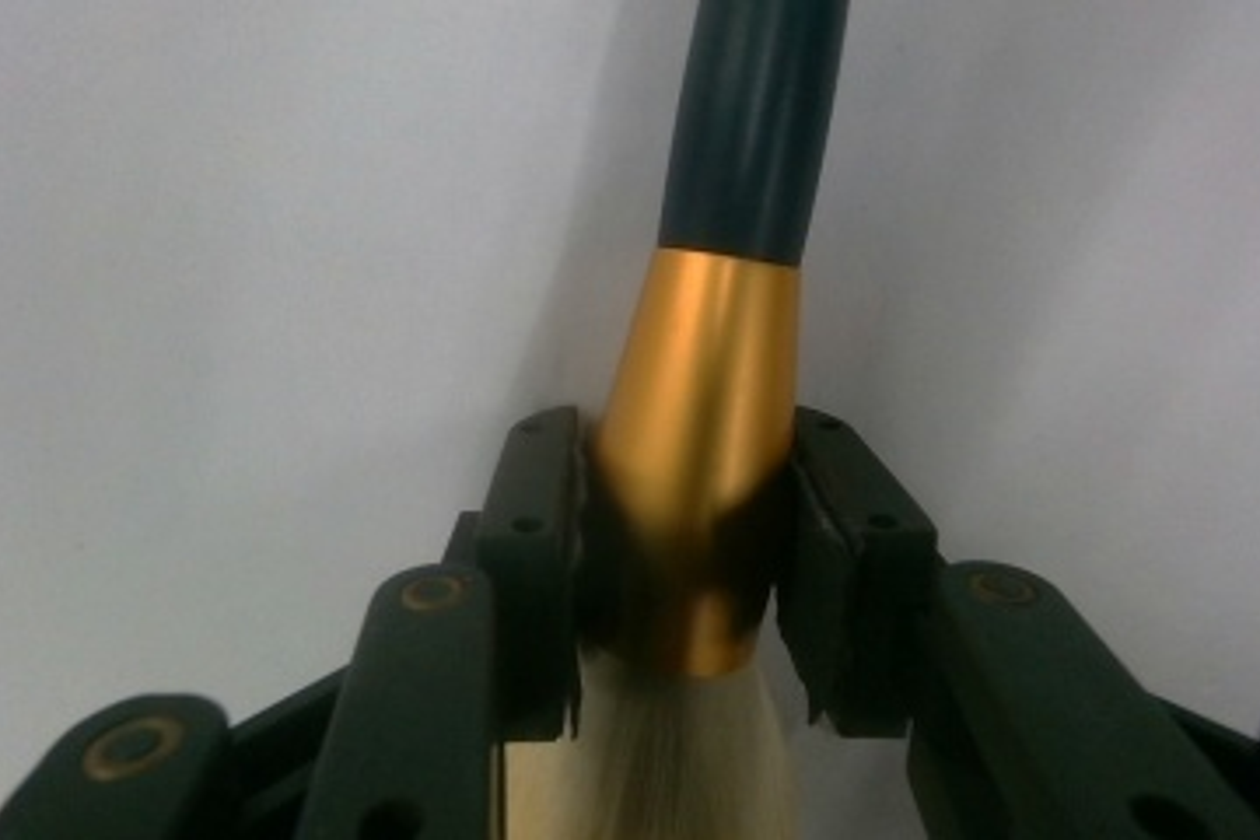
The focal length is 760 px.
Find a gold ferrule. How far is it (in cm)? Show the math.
Pixel: (691, 442)
Endpoints: (667, 671), (711, 257)
Size in pixels = √((711 − 667)² + (671 − 257)²) = 416 px
Physical size ≈ 4.0 cm
Distance from the camera = focal length × physical size ÷ size in pixels = 760 × 4.0 ÷ 416 = 7.3 cm
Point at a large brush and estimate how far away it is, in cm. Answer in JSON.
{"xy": [670, 768], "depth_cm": 7.2}
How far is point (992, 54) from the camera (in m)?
0.093
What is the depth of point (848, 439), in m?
0.083
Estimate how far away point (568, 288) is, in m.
0.100
